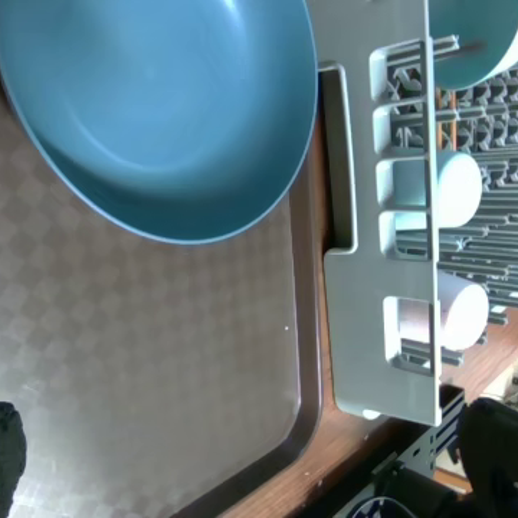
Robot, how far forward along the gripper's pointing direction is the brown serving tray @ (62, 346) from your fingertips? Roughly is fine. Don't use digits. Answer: Six inches
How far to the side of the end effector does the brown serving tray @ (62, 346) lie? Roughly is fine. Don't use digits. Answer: Four inches left
